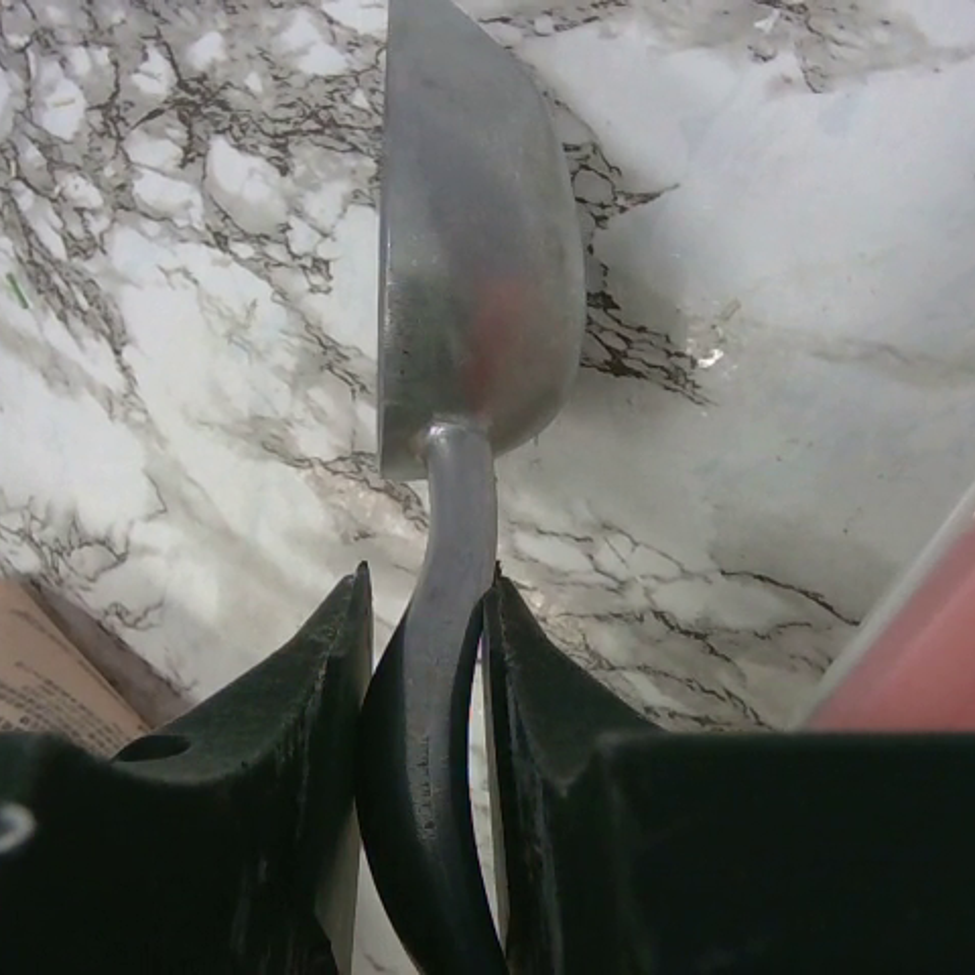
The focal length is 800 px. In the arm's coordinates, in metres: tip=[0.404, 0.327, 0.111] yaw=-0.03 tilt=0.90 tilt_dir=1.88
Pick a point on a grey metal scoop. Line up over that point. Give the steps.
Grey metal scoop: at (482, 252)
Where the gripper would land: (566, 546)
Gap right in the picture ~ 0.013 m, ignoring height (the point only appears left of the landing spot because of the viewpoint)
Gap up in the picture ~ 0.060 m
Picture right, in the arm's axes = (cos(yaw), sin(yaw)) = (cos(-0.03), sin(-0.03)) = (1.000, -0.030)
Picture up, in the arm's axes = (-sin(yaw), cos(yaw)) = (0.030, 1.000)
Move = gap right * picture right + gap up * picture up = 0.013 * (1.000, -0.030) + 0.060 * (0.030, 1.000) = (0.015, 0.060) m
Goal = tip + move = (0.404, 0.327) + (0.015, 0.060) = (0.419, 0.387) m
Length of the move = sqrt(0.015**2 + 0.060**2) = 0.062 m
Lined up before the move (within 0.02 m)? 0.062 >= 0.02, so no
